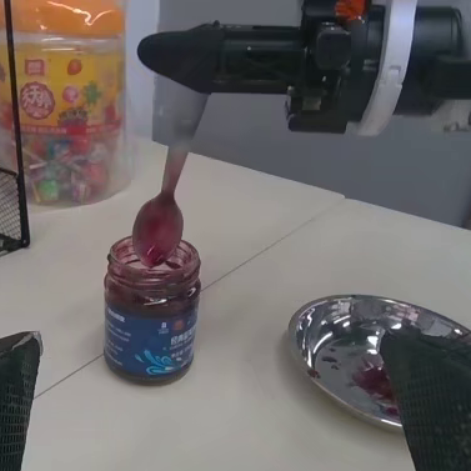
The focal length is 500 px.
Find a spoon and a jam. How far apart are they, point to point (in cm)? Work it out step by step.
Spoon: pixel (163, 208), depth ≈ 26.8 cm
Jam: pixel (153, 311), depth ≈ 27.2 cm
Gap across the image ≈ 5.6 cm
Depth gap = 27.2 - 26.8 = 0.4 cm
Total distance = √(gap across the image² + depth gap²) = √(5.6² + 0.4²) = 5.6 cm
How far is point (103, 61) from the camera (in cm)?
48.2
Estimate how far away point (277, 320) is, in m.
0.379
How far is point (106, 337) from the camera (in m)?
0.296
